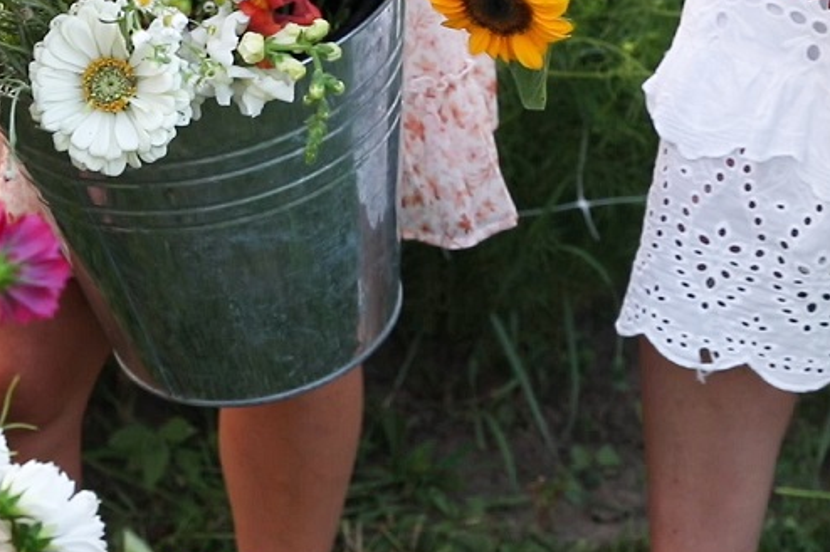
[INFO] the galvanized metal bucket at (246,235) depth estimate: 184 centimetres
